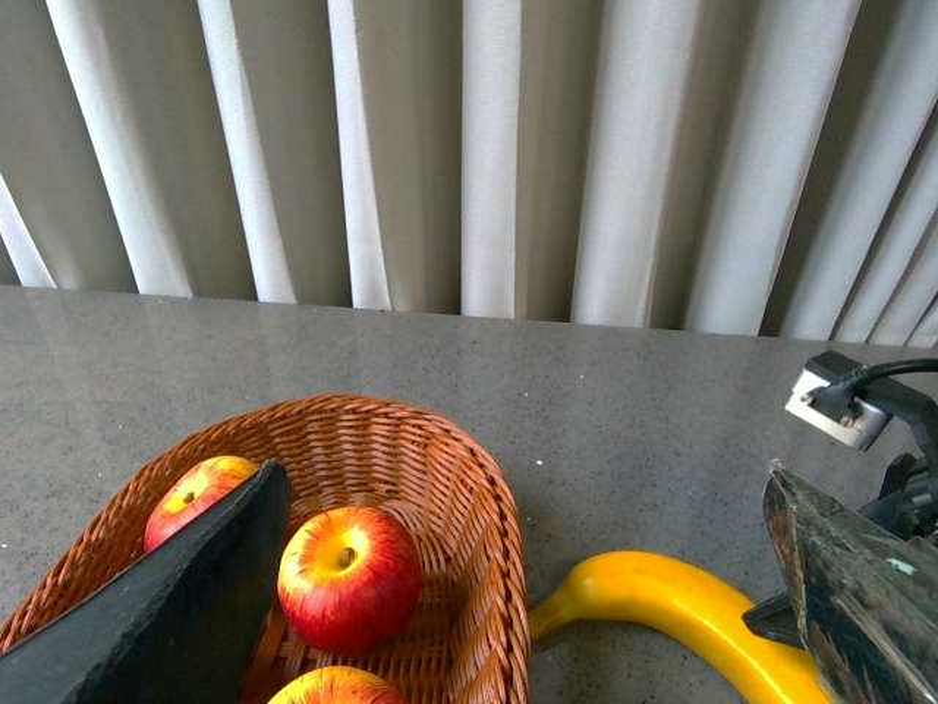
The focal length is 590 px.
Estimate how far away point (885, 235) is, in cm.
57.8
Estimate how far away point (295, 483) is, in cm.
41.3
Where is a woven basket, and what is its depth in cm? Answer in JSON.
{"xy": [362, 451], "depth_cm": 41.4}
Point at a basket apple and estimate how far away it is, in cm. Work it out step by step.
Position in the image: (349, 580)
Endpoints: (327, 511), (372, 647)
Size in pixels = sqrt((372 - 327)**2 + (647 - 511)**2) = 143 px
True size ~ 6.9 cm
Depth = focal length * true size / size in pixels = 590 * 6.9 / 143 = 28.5 cm
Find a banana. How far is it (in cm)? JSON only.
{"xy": [660, 593], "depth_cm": 32.8}
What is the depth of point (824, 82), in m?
0.498
